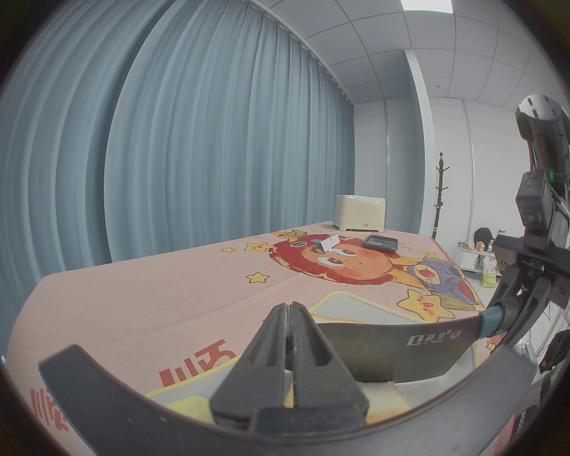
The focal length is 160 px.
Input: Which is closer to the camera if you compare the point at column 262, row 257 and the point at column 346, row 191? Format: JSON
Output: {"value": "point at column 262, row 257"}
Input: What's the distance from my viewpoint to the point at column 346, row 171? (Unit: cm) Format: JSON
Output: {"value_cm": 236}
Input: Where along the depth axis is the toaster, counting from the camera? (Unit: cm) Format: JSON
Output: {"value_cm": 65}
